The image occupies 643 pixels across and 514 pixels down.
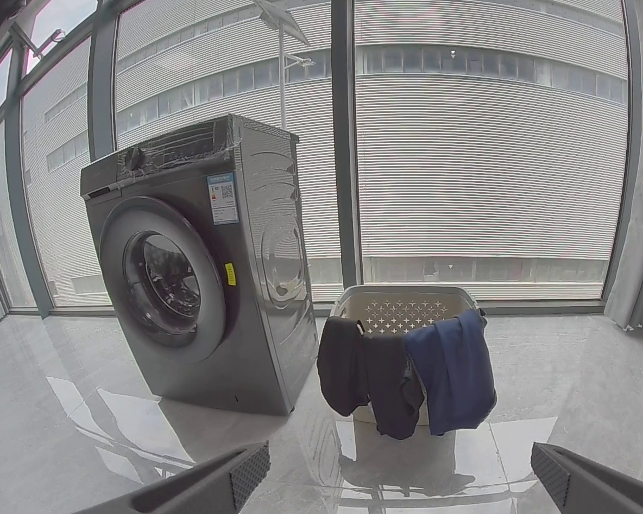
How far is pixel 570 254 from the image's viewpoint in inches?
44.97

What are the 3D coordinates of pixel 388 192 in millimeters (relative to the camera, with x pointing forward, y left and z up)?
(1327, -307, 312)

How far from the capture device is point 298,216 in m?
0.987

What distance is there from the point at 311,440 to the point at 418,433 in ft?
1.022

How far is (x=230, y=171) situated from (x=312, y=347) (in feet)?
2.318

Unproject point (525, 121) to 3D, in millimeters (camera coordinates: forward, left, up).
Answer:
(1066, -908, 688)

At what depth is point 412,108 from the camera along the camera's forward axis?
1.199 m

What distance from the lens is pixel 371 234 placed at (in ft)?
4.595

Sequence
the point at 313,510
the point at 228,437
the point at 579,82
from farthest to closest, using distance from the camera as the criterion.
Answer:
the point at 579,82 → the point at 228,437 → the point at 313,510

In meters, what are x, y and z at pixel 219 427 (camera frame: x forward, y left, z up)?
(0.808, 0.353, -0.527)

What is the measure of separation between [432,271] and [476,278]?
241 mm

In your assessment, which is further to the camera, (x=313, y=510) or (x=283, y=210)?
(x=283, y=210)

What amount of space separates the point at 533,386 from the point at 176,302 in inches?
48.81

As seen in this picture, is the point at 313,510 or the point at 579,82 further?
the point at 579,82

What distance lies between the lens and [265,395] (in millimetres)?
795

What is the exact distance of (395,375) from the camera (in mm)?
602

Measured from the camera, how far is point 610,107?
2.942 feet

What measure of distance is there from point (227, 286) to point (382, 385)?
44.9 centimetres

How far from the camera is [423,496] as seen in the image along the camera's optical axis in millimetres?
475

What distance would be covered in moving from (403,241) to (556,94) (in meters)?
1.079

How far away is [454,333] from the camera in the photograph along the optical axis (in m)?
0.554

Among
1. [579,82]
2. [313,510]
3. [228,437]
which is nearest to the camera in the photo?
[313,510]
